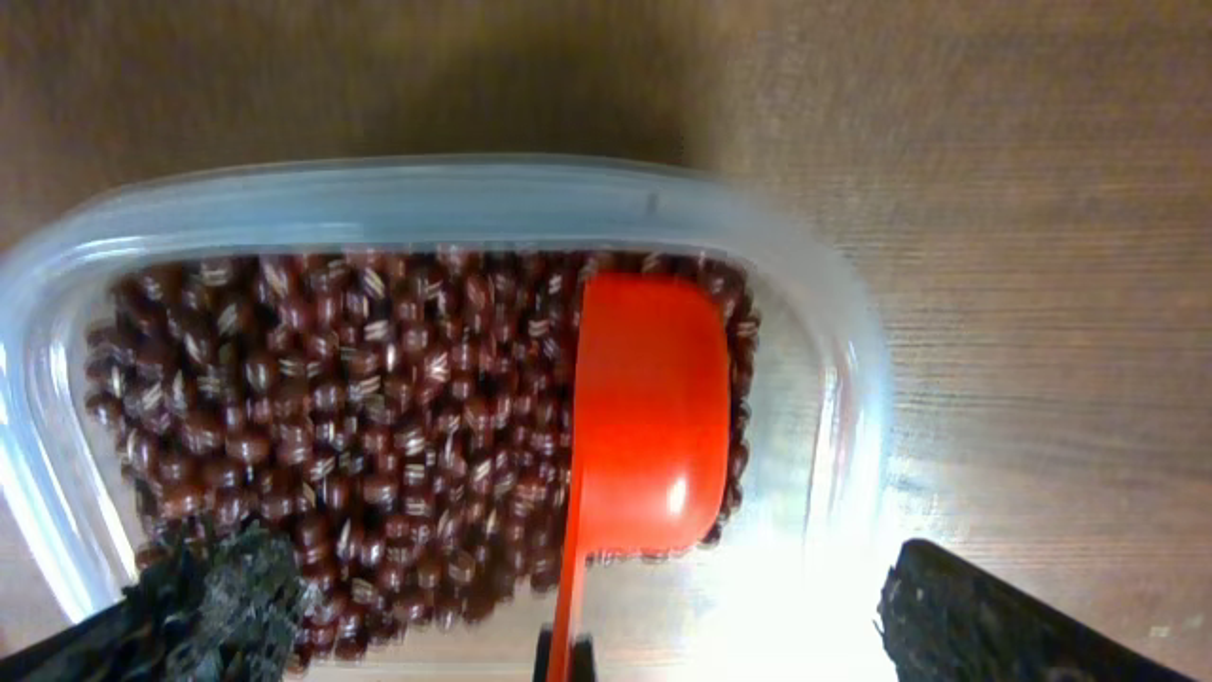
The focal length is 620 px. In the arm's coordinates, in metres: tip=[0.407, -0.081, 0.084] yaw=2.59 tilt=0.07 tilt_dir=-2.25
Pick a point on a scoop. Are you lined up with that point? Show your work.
Scoop: pixel (650, 398)
Going straight down, the gripper lands at: (599, 499)
Error right in the image ~ 0.010 m
Error up in the image ~ 0.019 m
Image right, in the arm's axes = (cos(yaw), sin(yaw)) = (cos(2.59), sin(2.59)) = (-0.852, 0.524)
Image up, in the arm's axes = (-sin(yaw), cos(yaw)) = (-0.524, -0.852)
Move = error right * image right + error up * image up = 0.010 * (-0.852, 0.524) + 0.019 * (-0.524, -0.852) = (-0.018, -0.011) m
Target = tip + move = (0.407, -0.081) + (-0.018, -0.011) = (0.389, -0.092) m
Length of the move = sqrt((-0.018)**2 + (-0.011)**2) = 0.021 m
Lined up (within 0.02 m)? 0.021 >= 0.02, so no
